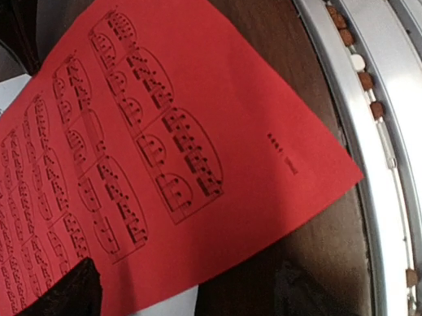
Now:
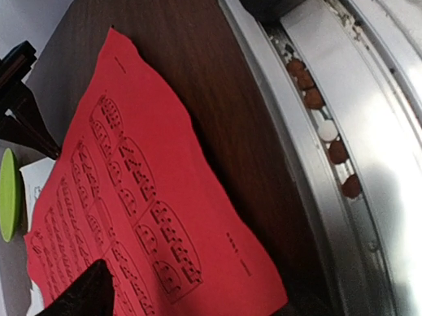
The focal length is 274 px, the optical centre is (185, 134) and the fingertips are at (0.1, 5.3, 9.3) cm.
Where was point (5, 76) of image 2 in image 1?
out of view
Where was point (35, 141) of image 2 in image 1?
[20, 45]
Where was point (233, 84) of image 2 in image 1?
[274, 11]
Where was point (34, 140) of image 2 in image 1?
[20, 43]
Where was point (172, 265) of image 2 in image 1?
[184, 177]
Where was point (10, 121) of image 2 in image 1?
[5, 12]
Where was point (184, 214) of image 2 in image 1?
[209, 121]
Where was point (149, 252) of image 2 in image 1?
[152, 164]
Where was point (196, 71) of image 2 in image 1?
out of view
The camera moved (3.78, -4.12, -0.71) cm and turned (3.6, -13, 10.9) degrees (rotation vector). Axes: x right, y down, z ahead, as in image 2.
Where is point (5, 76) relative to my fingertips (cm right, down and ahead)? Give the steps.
Match in image 1: out of view, so can't triangulate
Estimated depth: about 17.7 cm
Right of the camera: about -13.9 cm
Down from the camera: about -4.5 cm
From the fingertips = (right, down, depth) - fingertips = (-13.9, -4.5, 17.7) - (0.1, 5.3, 9.3) = (-14.0, -9.8, 8.4) cm
Is that point where the fingertips would close? no
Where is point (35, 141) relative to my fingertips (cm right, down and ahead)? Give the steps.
Match in image 1: (20, 45)
Lens distortion: too large to triangulate
Estimated depth: about 21.5 cm
Right of the camera: about -13.1 cm
Down from the camera: about 0.6 cm
From the fingertips = (right, down, depth) - fingertips = (-13.1, 0.6, 21.5) - (0.1, 5.3, 9.3) = (-13.2, -4.7, 12.2) cm
Is that point where the fingertips would close? no
